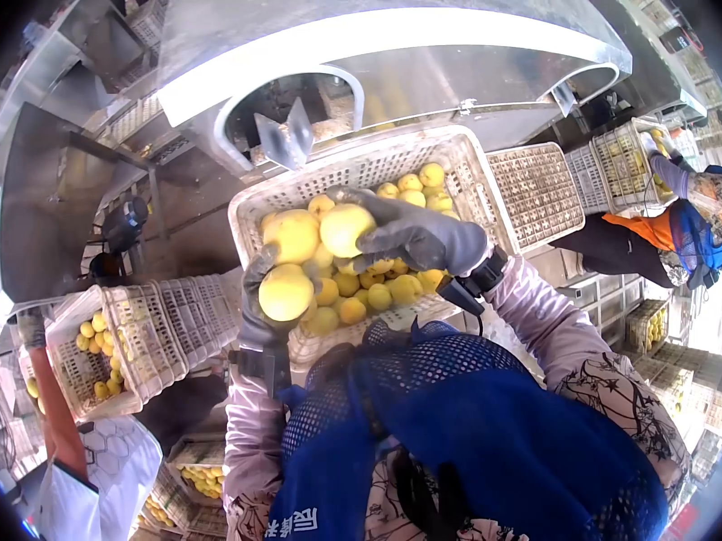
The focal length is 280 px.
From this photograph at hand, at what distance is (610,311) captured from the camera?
1388 millimetres

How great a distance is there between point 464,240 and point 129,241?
131.4 centimetres

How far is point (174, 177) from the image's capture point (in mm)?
1337

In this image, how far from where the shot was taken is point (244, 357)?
338 mm

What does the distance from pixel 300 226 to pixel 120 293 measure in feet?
2.284

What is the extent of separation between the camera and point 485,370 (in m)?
0.235

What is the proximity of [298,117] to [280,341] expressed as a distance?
0.351m

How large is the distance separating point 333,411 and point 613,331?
2.346 metres

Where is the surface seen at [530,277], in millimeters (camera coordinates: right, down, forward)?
(216, 8, 306)

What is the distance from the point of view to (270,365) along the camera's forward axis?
314mm

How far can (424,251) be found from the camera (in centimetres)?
32.2

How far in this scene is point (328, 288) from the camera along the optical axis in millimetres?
658

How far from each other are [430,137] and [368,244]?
357 millimetres

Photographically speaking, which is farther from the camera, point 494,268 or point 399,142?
point 399,142

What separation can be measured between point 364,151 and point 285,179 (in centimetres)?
15.9

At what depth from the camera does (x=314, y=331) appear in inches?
27.17

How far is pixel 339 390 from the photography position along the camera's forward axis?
0.268 metres

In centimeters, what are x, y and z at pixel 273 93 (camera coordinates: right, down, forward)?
(-14.5, -29.3, 37.4)

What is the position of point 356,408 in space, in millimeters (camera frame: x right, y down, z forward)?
(-5, 127, 234)
